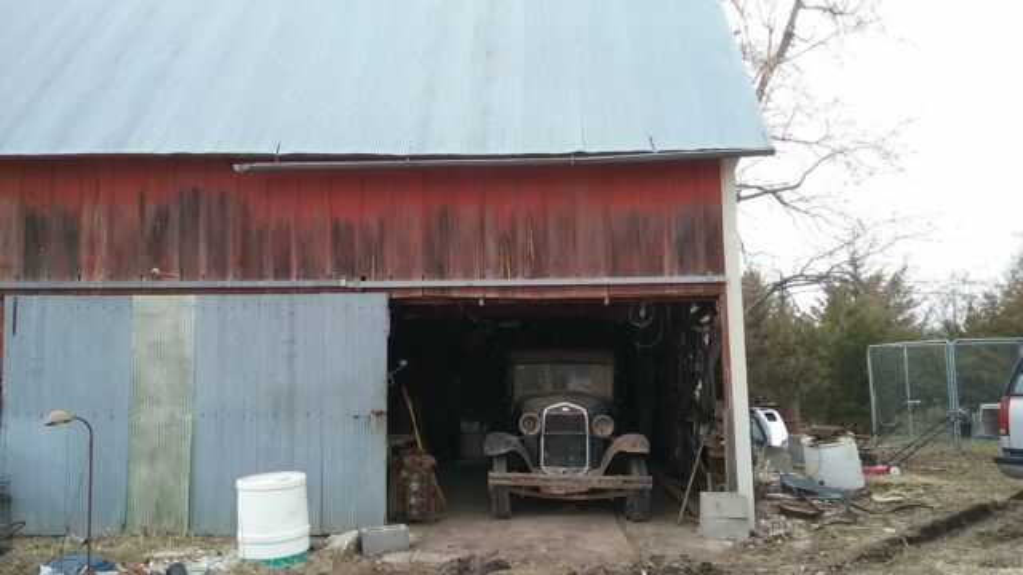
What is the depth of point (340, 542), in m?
8.844
